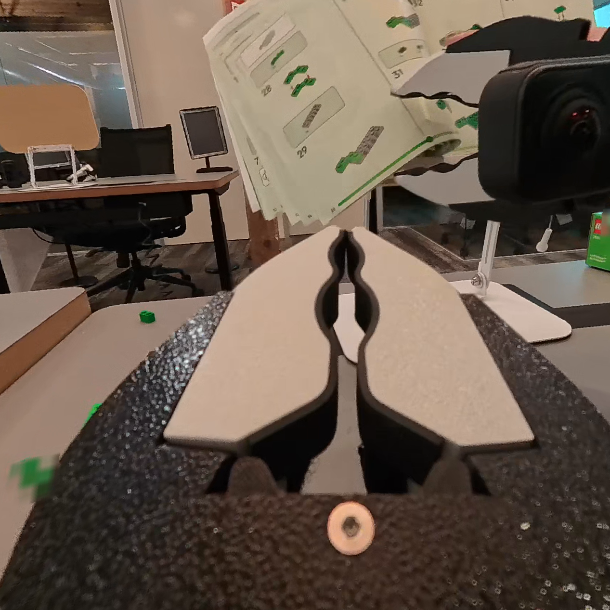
Prompt: Could you check which is nearer to the camera, point (346,89) or the white stand at pixel (520,311)?
Response: point (346,89)

Prompt: Could you tell me how far apart the white stand at pixel (520,311) and the open instruction booklet at pixel (319,76) really are?
Response: 31 cm

Prompt: Tell me the distance from the viewpoint to the small green brick at pixel (146,317).
Response: 46 cm

Prompt: I'd like the distance from the camera to the open instruction booklet at pixel (319,76).
Response: 29 cm

Prompt: Not the pixel distance, the real one: how far is the small green brick at pixel (146,317) from point (570,39)?
Response: 45 cm

Prompt: How far is point (481,358) from me, looking through this camera?
Response: 8 cm

Prompt: What depth would a depth sensor at the camera report for point (445,225)?
Response: 367 cm

